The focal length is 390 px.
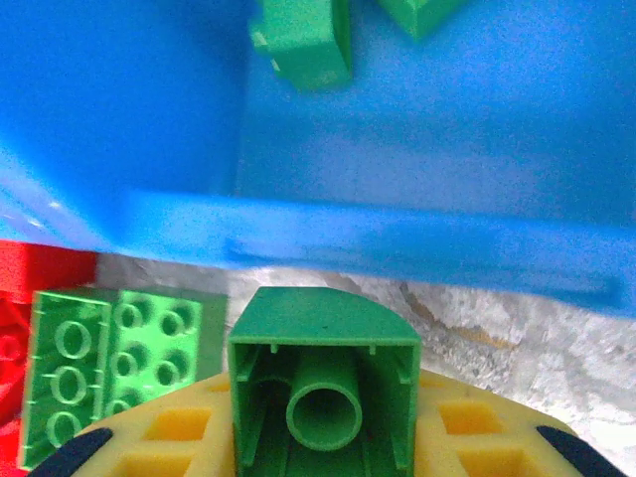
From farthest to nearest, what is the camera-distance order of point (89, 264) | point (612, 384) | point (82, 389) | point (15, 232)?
point (89, 264)
point (82, 389)
point (612, 384)
point (15, 232)

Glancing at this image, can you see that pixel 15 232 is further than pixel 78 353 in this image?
No

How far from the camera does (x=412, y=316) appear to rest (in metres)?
0.128

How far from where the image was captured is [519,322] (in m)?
0.120

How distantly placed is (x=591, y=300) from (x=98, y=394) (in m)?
0.152

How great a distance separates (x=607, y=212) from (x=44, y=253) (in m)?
0.183

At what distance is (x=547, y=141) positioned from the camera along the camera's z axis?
0.117 metres

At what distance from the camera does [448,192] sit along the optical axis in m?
0.125

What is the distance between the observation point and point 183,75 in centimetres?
10.6

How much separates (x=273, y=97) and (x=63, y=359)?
12.3cm

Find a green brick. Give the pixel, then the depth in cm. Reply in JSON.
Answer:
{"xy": [322, 382], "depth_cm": 6.5}

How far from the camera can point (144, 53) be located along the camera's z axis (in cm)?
9.1

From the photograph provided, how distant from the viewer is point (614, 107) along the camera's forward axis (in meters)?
0.112

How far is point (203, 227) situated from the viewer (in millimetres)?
85

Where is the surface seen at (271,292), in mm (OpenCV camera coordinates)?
(-11, 13, 91)

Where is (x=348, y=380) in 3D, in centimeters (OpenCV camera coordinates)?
(0.5, 2.5, 6.8)

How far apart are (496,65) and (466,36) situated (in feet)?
0.044

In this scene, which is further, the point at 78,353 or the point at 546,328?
the point at 78,353
